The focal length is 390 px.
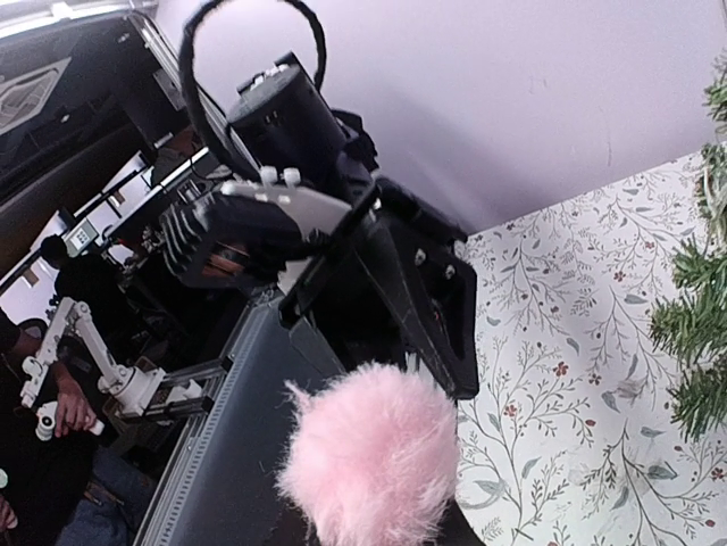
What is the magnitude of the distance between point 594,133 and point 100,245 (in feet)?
12.103

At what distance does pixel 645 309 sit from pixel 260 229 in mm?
459

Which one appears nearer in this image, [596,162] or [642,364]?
[642,364]

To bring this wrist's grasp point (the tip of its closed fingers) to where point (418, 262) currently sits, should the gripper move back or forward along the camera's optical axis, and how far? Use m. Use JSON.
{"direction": "forward", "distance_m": 0.080}

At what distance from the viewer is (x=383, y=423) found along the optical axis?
6.7 cm

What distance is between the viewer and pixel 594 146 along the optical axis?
2.043 ft

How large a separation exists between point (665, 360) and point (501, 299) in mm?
259

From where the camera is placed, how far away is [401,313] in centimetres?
15.5

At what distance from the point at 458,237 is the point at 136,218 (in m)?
0.884

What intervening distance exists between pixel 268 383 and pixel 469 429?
416 mm

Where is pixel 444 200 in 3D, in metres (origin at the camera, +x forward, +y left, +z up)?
(0.752, -0.157, 0.139)

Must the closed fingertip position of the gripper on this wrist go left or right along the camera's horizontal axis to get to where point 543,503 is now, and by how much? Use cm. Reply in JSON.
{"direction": "right", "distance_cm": 17.0}

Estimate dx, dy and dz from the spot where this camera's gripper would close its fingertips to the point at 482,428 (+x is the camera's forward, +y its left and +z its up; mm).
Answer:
(313, -132, -128)

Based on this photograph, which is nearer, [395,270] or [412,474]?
[412,474]

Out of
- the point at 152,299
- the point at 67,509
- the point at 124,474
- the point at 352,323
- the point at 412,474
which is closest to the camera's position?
the point at 412,474

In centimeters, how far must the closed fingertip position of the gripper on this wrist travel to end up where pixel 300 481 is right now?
3.6

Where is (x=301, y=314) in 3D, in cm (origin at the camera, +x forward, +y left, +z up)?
(19.6, 3.3, -2.2)

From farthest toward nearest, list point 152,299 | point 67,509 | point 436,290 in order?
point 152,299 → point 67,509 → point 436,290

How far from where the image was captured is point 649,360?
13.45 inches

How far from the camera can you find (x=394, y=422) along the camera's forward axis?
0.067 m

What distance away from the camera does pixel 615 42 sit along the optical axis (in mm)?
497

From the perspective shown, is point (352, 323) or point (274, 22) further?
point (274, 22)

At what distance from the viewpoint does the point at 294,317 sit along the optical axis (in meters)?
0.211

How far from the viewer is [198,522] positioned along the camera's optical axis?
19.37 inches

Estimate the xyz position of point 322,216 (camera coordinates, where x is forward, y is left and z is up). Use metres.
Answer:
(0.190, 0.021, 0.027)

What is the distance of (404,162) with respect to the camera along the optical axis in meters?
0.717

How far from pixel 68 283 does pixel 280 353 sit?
8.689 feet
